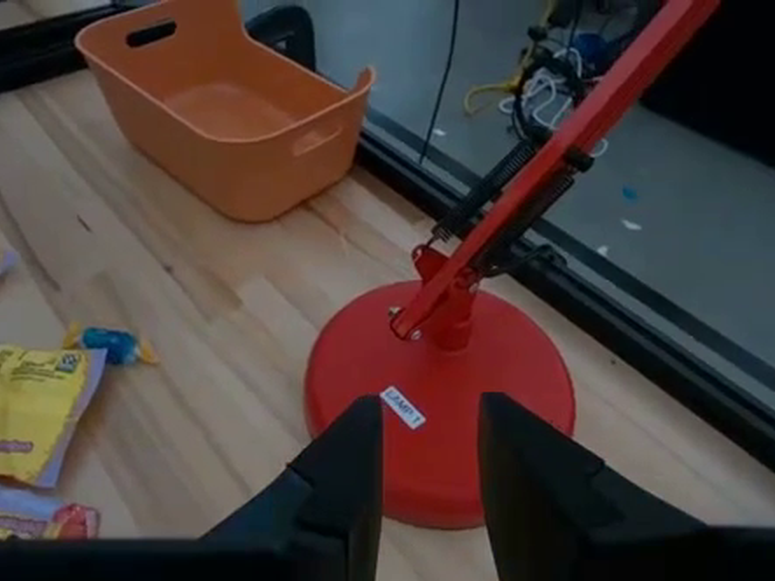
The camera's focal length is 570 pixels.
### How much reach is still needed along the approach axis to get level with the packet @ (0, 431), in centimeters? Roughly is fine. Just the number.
15

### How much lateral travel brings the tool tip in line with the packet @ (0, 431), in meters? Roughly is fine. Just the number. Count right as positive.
-0.19

